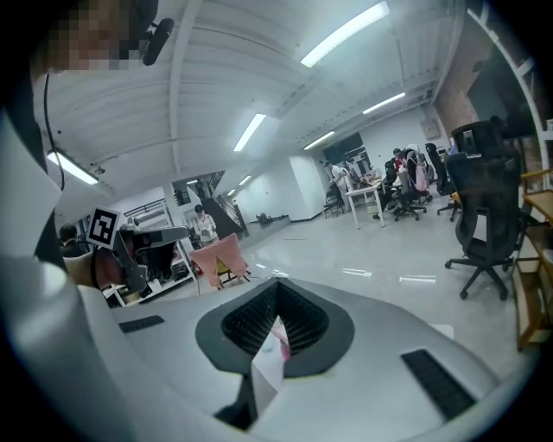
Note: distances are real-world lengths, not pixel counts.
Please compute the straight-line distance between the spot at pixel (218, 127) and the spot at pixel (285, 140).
2.43 metres

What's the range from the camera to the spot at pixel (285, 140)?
3.99 metres

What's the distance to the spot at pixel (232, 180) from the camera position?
5.50 metres

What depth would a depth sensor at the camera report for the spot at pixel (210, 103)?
1.52 metres

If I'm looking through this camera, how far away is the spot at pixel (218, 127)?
2.19 metres

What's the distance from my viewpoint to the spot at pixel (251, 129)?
2.10 metres

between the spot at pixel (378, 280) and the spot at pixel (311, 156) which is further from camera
The spot at pixel (311, 156)

